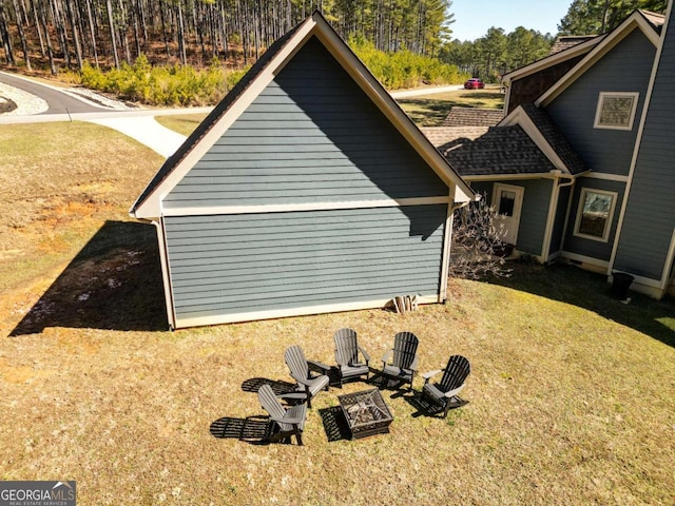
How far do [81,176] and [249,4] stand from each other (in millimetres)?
68075

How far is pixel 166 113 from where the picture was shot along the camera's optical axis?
3584cm

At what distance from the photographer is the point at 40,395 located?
28.9 ft

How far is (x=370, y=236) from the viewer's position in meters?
11.8

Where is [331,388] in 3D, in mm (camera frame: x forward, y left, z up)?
(9414, 133, -3099)

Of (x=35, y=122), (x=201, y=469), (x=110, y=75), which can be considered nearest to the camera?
(x=201, y=469)

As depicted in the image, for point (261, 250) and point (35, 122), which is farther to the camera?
point (35, 122)

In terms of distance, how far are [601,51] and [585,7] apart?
65769mm

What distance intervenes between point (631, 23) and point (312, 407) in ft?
51.2

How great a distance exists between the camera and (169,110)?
38219 mm

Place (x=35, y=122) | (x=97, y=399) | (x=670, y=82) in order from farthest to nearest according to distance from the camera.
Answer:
(x=35, y=122), (x=670, y=82), (x=97, y=399)

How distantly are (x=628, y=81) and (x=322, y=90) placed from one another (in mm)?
11266

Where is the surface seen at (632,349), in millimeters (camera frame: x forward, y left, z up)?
(11203, -8021, -2626)

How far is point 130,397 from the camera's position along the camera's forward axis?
29.1 feet

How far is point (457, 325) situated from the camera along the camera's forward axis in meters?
12.0

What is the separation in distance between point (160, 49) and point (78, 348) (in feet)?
259

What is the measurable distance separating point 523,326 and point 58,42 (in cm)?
8905

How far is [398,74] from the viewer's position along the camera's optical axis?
2403 inches

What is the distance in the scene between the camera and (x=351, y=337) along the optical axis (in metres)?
9.67

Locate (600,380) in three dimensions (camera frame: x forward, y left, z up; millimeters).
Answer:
(9914, -6336, -3060)

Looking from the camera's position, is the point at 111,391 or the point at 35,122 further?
the point at 35,122

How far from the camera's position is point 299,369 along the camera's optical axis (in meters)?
9.05
